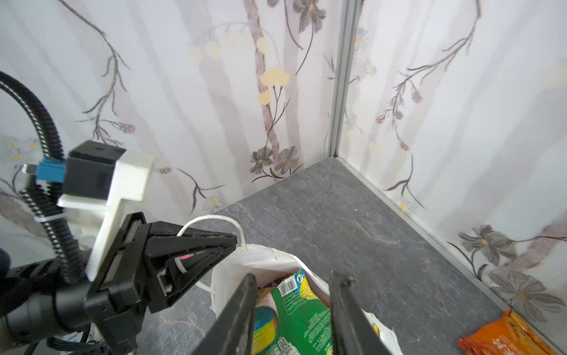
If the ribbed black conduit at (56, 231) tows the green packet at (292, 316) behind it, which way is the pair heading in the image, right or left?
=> Left
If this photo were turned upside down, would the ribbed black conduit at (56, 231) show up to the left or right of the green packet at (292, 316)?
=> Right
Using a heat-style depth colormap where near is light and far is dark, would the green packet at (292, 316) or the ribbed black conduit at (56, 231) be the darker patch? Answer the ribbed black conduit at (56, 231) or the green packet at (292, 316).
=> The green packet
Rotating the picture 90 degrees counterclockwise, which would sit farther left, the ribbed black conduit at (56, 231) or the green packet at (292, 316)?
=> The ribbed black conduit
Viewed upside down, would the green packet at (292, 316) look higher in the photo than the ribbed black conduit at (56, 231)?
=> Yes
